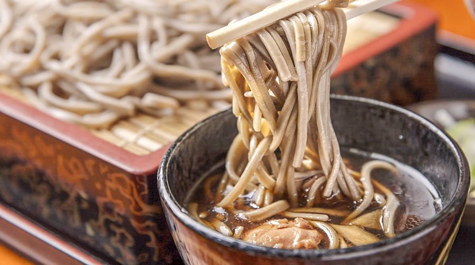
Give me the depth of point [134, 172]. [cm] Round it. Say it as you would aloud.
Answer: Thirty-eight centimetres.
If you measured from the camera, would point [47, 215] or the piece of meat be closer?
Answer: The piece of meat.
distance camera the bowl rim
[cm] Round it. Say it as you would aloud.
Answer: Twenty-nine centimetres.
